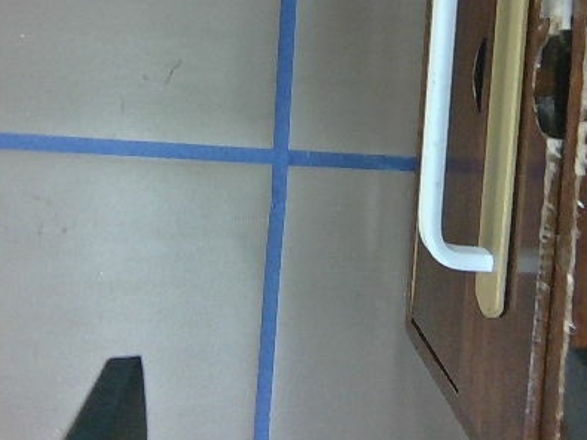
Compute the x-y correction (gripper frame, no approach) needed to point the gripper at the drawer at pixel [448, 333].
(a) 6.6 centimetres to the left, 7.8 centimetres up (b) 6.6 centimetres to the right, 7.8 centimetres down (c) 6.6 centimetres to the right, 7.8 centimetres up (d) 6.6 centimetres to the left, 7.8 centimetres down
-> b
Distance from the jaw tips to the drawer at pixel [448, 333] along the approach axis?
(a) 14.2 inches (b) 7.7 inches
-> b
